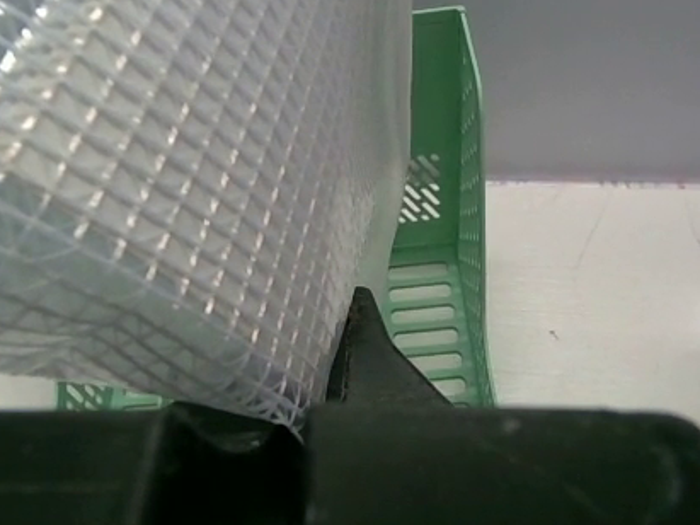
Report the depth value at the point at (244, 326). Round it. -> 0.09 m
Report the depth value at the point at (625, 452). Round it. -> 0.03 m
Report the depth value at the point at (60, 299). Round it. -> 0.07 m
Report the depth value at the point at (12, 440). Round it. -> 0.03 m
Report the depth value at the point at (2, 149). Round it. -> 0.06 m
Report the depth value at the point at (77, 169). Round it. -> 0.07 m
